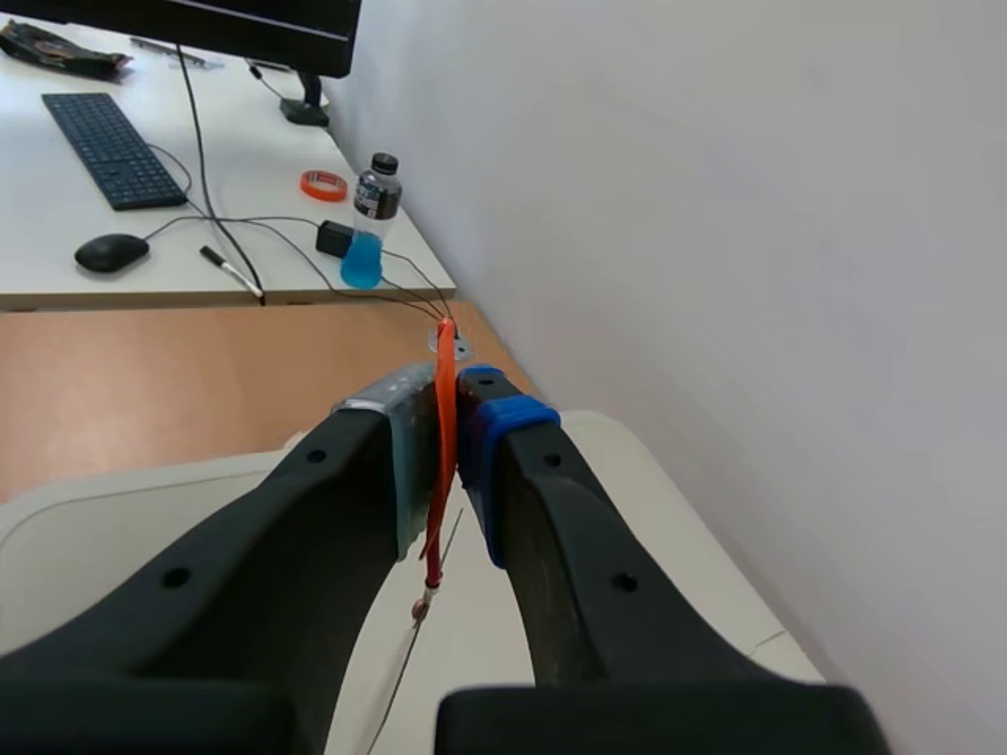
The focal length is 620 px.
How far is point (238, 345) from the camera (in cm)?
84.5
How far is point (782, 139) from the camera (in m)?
0.61
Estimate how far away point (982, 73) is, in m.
0.48
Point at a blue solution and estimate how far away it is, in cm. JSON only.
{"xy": [362, 263], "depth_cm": 101.0}
